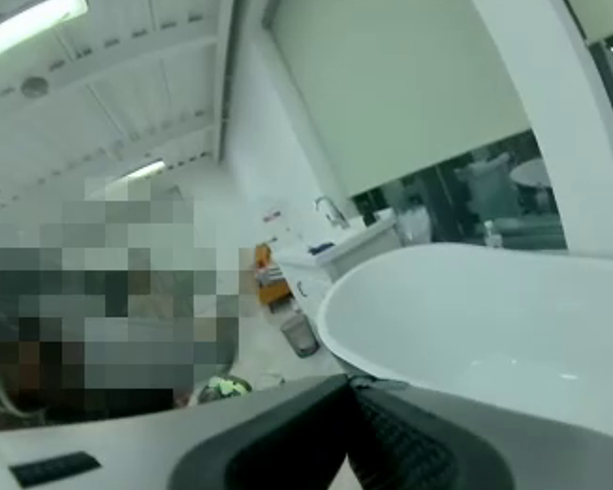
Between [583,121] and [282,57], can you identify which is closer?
[583,121]

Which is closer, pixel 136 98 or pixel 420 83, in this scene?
pixel 420 83

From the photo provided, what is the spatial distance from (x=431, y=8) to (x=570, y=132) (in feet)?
2.327

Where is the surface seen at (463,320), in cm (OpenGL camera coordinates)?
(60.2, -30.0, -98.0)

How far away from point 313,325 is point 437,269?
4.147 feet

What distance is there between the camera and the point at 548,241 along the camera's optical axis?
1021mm

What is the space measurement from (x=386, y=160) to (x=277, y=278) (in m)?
2.280

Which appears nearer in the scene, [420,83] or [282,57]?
[420,83]

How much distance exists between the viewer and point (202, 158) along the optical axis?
211.64 inches

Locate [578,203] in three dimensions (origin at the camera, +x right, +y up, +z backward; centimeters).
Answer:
(75.8, 11.4, -58.0)

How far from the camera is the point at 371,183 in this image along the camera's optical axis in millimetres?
1724

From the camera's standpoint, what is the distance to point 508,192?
1184 mm

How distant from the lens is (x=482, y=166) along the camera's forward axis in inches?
49.09

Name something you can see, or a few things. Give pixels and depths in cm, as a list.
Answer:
- tub (570,344): 64.2 cm

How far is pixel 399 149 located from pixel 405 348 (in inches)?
38.26

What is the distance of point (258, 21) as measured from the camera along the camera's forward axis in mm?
1911

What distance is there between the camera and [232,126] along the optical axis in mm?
3663

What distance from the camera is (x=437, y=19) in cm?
81.5
